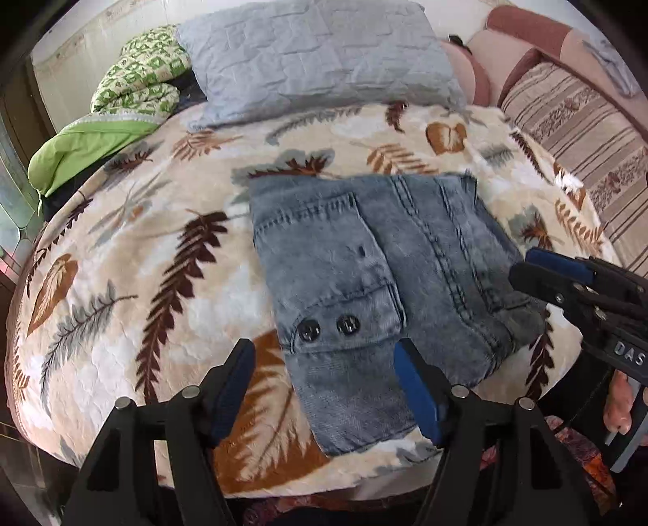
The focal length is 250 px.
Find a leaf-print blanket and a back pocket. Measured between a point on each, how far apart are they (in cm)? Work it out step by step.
Leaf-print blanket: pixel (140, 289), depth ≈ 20.7 cm
Back pocket: pixel (329, 280), depth ≈ 16.6 cm
Offset across the image ≈ 19.3 cm
Depth offset = 20.7 - 16.6 = 4.1 cm
Total distance = √(offset across the image² + depth offset²) = √(19.3² + 4.1²) = 19.7 cm
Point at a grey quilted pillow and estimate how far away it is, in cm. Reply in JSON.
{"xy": [286, 72], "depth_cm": 35.6}
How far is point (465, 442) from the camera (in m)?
0.049
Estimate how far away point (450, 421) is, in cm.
6.1
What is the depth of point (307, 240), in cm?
18.2
